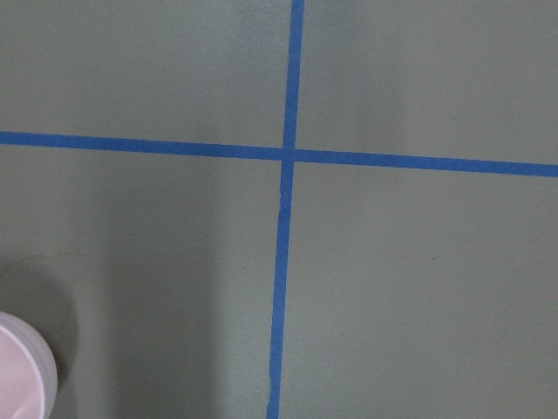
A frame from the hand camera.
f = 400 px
Input: Depth reading at pixel (69, 45)?
Output: Roughly 32.0cm from the viewpoint.
Input: What distance separates pixel (69, 45) from pixel (500, 59)?
Output: Estimated: 34.8cm.
Input: How far does the camera sit from pixel (500, 59)?
Output: 32.8cm.
